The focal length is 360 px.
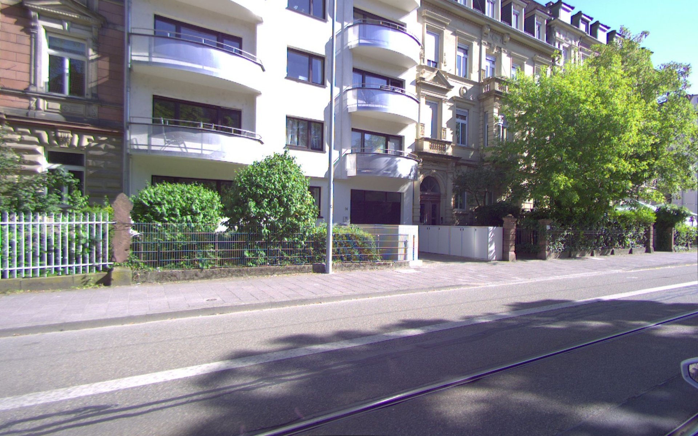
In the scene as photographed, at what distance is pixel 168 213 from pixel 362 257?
599 centimetres

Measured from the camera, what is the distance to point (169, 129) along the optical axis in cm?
1215

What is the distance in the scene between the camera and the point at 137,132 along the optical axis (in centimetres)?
1262

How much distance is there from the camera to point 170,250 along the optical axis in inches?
342

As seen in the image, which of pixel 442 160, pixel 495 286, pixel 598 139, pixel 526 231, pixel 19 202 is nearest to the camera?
pixel 495 286

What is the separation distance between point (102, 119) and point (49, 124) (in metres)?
1.47

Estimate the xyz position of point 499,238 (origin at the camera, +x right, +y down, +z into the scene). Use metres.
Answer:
(5.92, 0.67, 14.31)

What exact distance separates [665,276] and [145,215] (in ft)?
51.2

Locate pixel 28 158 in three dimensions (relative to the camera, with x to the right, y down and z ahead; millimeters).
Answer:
(-10258, -1892, 11359)

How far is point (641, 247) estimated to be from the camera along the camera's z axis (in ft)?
67.4

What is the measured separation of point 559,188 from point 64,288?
17605 millimetres

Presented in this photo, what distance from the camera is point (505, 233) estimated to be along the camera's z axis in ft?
46.5

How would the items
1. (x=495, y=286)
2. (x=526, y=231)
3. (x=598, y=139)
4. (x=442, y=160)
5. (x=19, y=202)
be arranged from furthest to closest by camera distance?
(x=442, y=160), (x=526, y=231), (x=598, y=139), (x=19, y=202), (x=495, y=286)

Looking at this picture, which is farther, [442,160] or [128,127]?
[442,160]

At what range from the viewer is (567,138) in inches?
609

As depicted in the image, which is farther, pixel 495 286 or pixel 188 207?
pixel 188 207

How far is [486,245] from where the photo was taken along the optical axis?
13905mm

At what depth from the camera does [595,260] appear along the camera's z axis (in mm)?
14450

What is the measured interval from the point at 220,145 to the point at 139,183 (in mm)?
3149

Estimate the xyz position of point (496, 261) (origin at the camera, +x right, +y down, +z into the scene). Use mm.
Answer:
(5320, 1427, 13159)

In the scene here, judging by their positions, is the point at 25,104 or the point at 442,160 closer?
the point at 25,104

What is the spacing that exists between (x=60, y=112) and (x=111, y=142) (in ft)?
5.31

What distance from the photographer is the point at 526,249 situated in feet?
53.1
